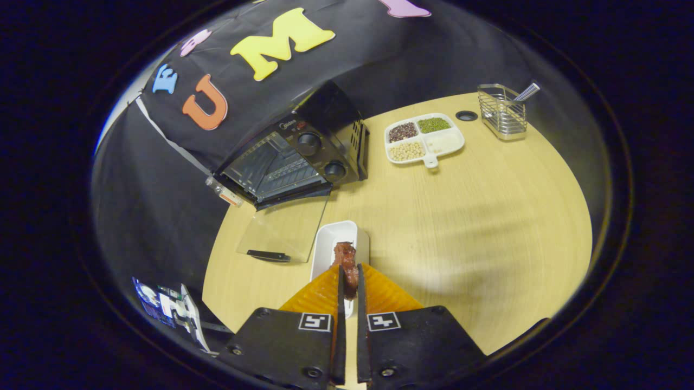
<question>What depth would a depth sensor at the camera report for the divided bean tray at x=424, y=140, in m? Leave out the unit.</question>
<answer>0.305</answer>
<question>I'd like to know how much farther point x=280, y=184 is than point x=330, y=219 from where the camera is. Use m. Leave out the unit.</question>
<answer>0.094</answer>
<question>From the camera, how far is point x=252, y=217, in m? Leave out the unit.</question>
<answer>0.499</answer>
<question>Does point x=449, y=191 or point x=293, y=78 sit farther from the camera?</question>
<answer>point x=293, y=78</answer>
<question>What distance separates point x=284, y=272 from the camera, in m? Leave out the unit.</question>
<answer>0.299</answer>
